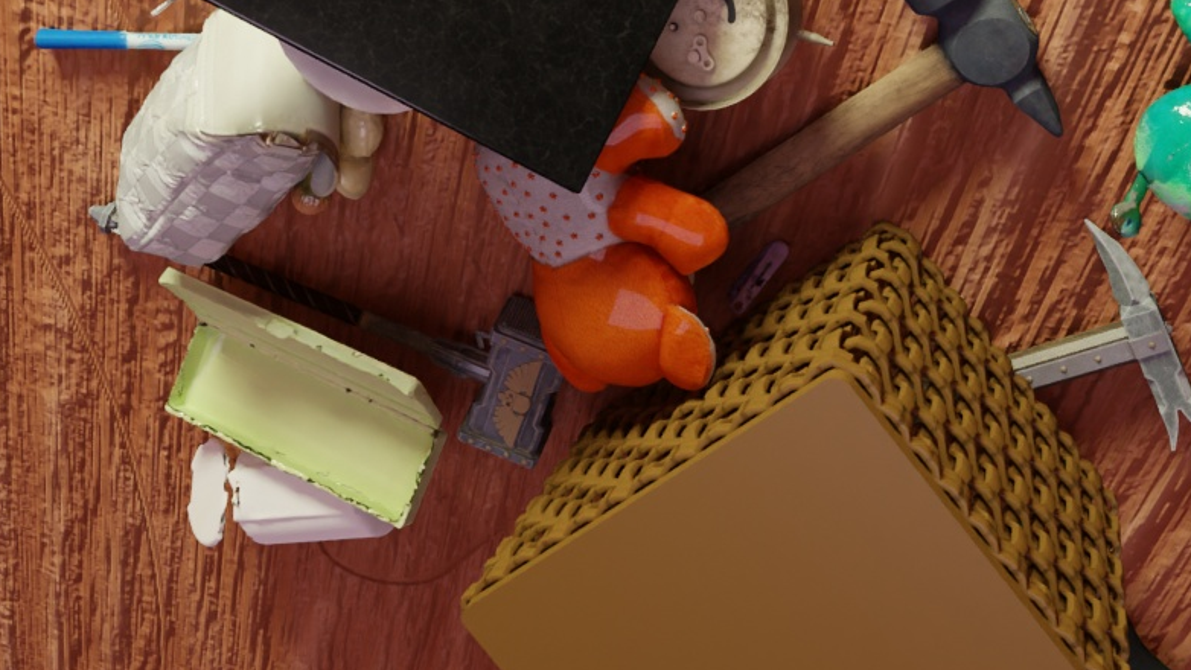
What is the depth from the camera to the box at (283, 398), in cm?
86.9
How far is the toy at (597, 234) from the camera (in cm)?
74.7
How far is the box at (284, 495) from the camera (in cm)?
93.6
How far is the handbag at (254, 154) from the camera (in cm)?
78.5
